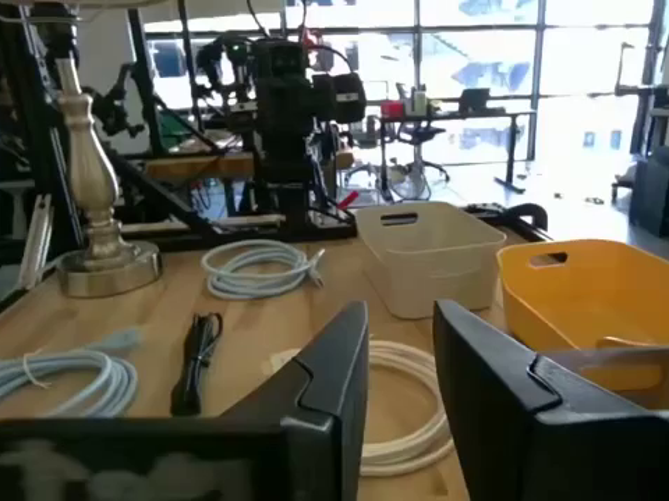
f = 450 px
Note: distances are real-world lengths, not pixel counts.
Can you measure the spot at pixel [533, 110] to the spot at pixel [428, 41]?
1.19 meters.
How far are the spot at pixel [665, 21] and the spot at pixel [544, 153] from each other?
1.43 meters.
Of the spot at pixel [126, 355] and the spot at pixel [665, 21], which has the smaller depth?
The spot at pixel [126, 355].
